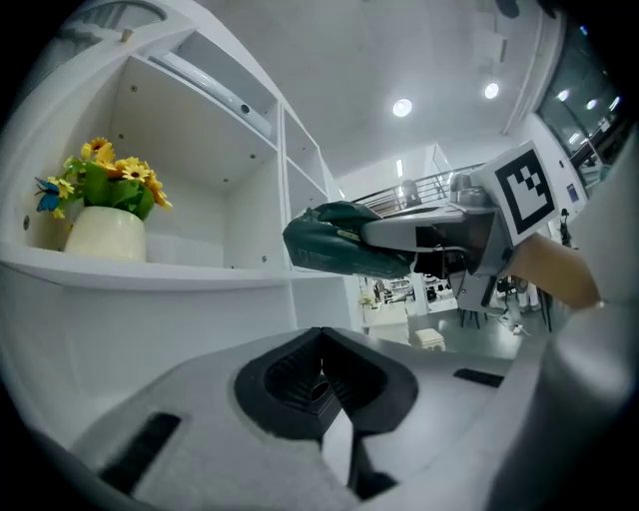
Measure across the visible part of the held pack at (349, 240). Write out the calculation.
Actual span: about 8.7 cm
Edge pixels: (344, 275), (356, 204)
Apparent span = sqrt((356 - 344)^2 + (275 - 204)^2) = 72 px
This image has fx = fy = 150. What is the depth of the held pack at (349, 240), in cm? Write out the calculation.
Depth = focal length * actual span / apparent span = 150 * 8.7 / 72 = 18.1 cm
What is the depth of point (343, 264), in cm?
17.2
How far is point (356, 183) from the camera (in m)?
4.57
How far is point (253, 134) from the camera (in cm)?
26.9
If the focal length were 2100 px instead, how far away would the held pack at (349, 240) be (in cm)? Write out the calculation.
Depth = focal length * actual span / apparent span = 2100 * 8.7 / 72 = 253.8 cm
